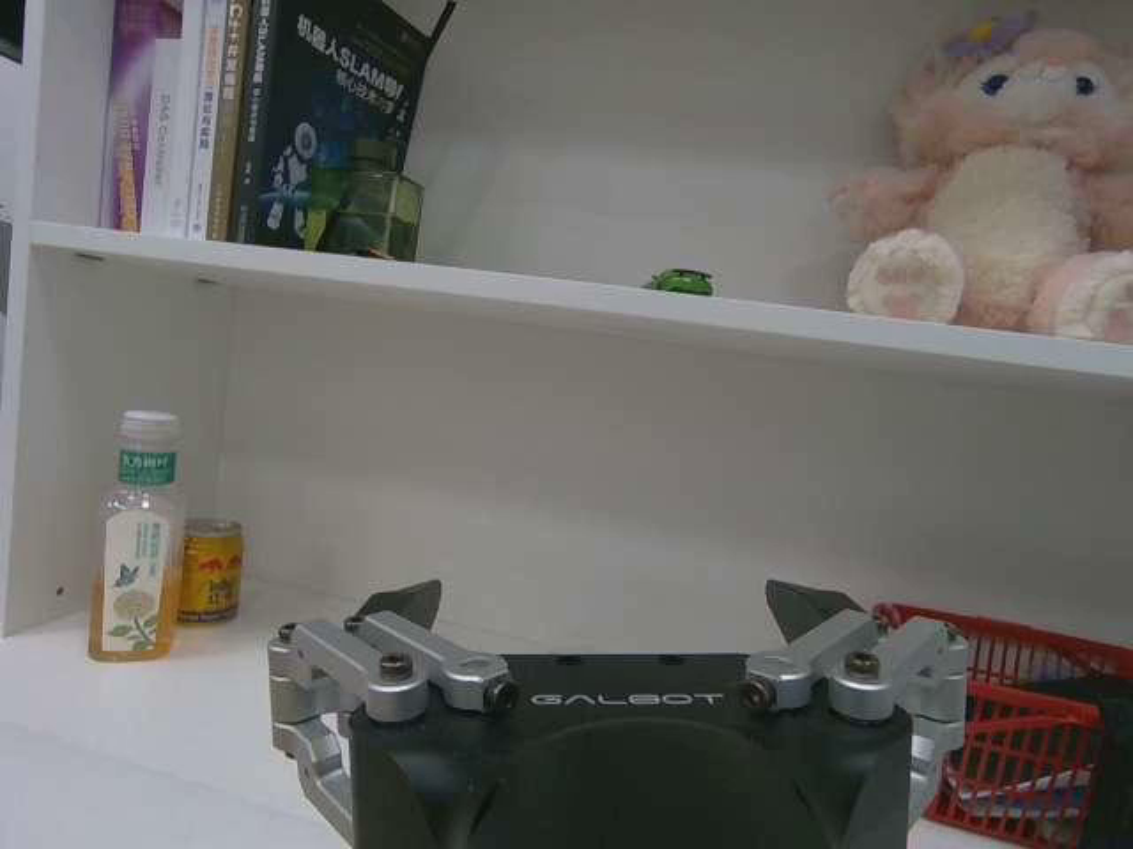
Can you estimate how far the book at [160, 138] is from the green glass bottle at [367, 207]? about 0.179 meters
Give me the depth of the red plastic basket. about 0.474 meters
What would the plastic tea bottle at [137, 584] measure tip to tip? about 0.202 meters
